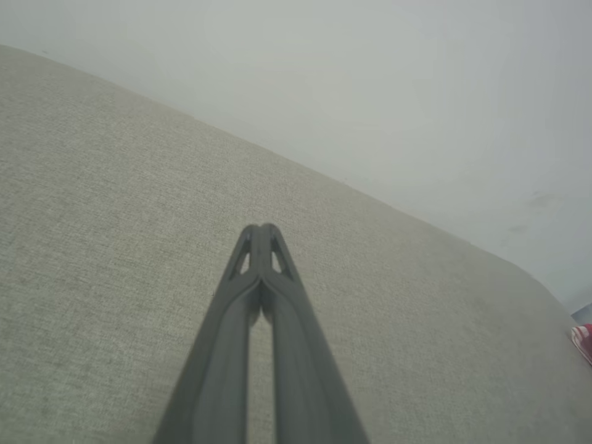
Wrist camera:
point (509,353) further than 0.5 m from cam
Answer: No.
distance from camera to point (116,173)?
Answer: About 0.249 m.
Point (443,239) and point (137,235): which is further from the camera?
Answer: Point (443,239).
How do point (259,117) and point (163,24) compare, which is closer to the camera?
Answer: Point (163,24).
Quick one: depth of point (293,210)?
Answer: About 0.342 m.
